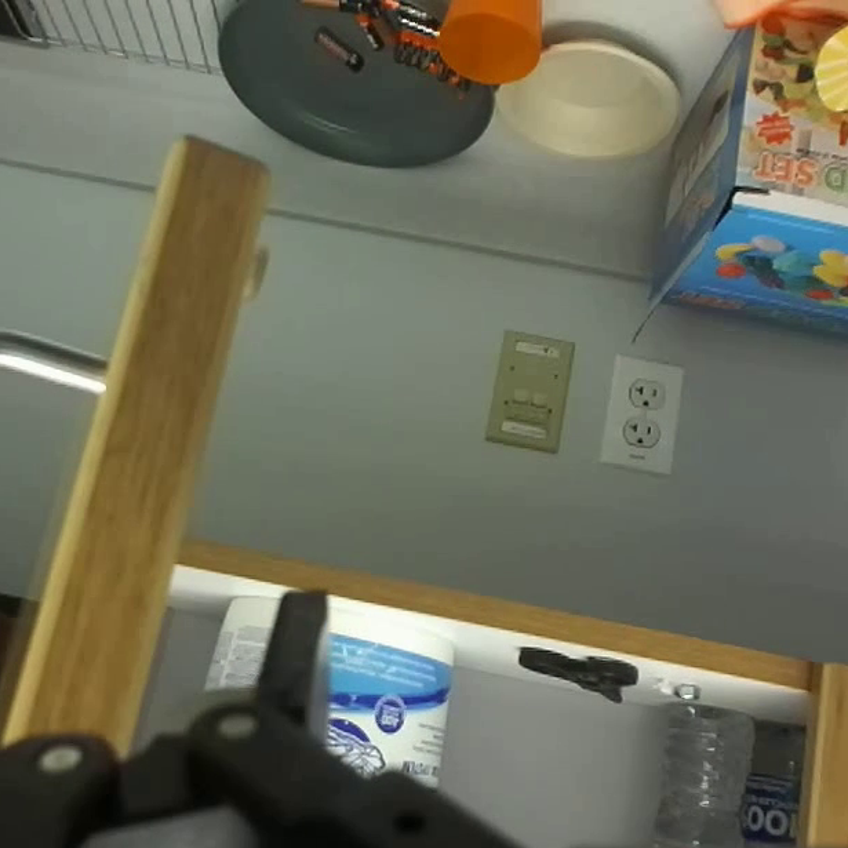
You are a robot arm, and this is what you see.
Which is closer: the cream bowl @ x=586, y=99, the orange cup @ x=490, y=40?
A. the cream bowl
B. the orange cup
B
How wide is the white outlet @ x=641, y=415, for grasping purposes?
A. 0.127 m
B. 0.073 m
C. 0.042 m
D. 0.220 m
B
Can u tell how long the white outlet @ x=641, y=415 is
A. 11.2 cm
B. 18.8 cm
A
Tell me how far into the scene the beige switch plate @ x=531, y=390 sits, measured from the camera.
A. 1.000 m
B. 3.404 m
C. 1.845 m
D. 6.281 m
A
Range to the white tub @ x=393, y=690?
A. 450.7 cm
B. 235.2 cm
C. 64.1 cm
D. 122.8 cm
C
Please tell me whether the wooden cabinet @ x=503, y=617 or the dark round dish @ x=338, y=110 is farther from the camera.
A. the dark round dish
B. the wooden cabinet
A
